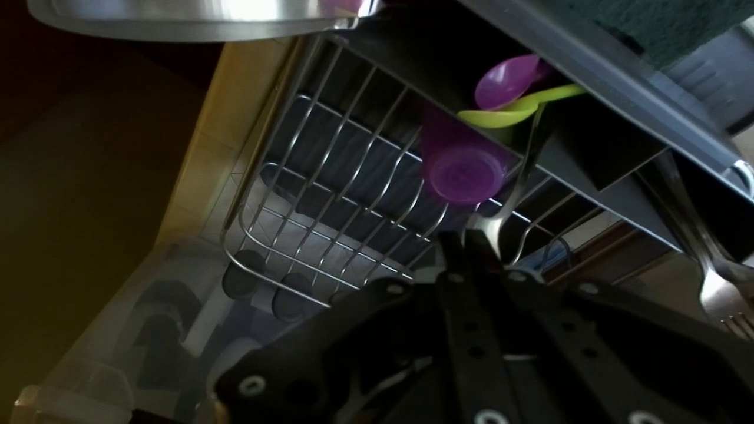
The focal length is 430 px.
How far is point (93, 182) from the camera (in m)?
1.23
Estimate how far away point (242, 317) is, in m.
0.63
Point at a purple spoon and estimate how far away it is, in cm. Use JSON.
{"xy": [506, 82], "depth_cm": 22.2}
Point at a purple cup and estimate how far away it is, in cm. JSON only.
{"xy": [465, 174], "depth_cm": 29.6}
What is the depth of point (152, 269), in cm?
60.4
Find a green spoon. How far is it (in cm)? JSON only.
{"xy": [500, 116], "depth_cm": 23.6}
